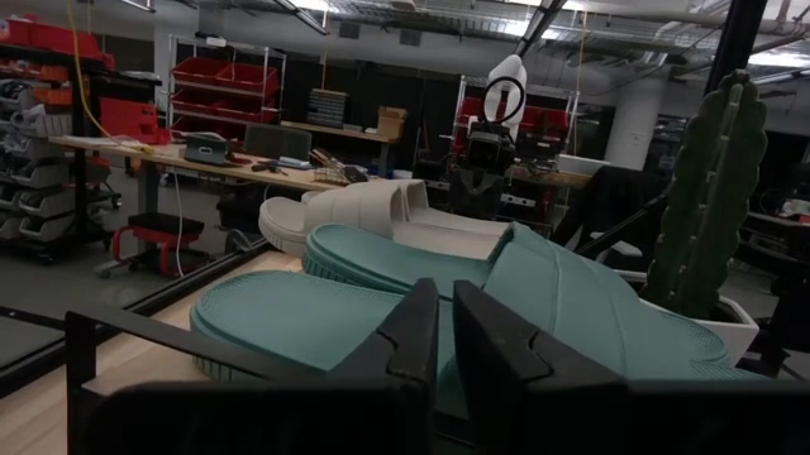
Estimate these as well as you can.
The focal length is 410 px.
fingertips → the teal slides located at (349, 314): 9.0cm
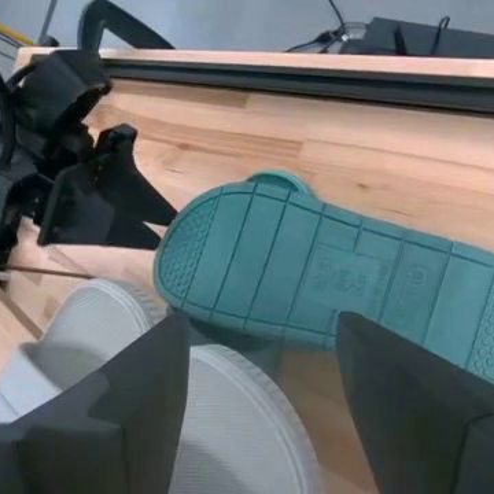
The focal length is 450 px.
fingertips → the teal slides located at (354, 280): 17.7cm
